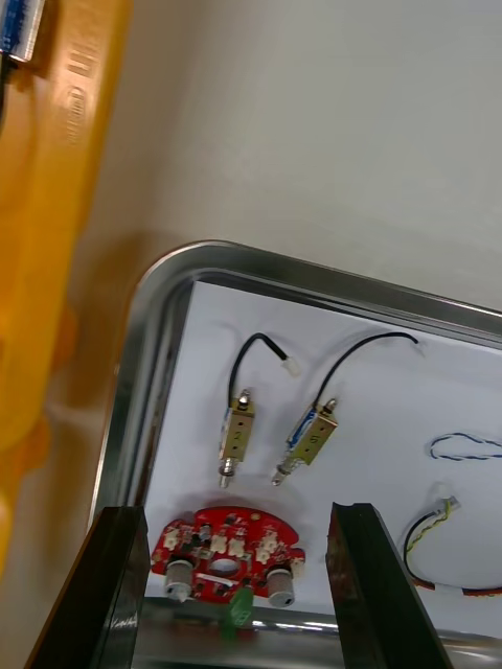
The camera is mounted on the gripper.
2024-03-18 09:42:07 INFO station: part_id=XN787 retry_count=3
Prompt: Find the real distance, not the image one, between the board @ (225, 545) and the surface at (111, 122). (in meters) No need to be exact. Just the number.
Response: 0.24

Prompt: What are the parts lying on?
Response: A white-lined metal tray

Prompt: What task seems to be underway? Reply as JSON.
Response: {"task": "picking up or sorting electronic parts from a metal tray with a gripper"}

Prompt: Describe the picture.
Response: A dark two-fingered gripper is over a metal tray holding a red circuit board, two small brass-coloured parts with black cables and some loose wires, with a yellow-orange plastic object at the left.

Prompt: What distance is the board @ (225, 545) from the camera at in meters? No need to be exact. Just the number.
Response: 0.24

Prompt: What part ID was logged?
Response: The logged part ID is XN787.

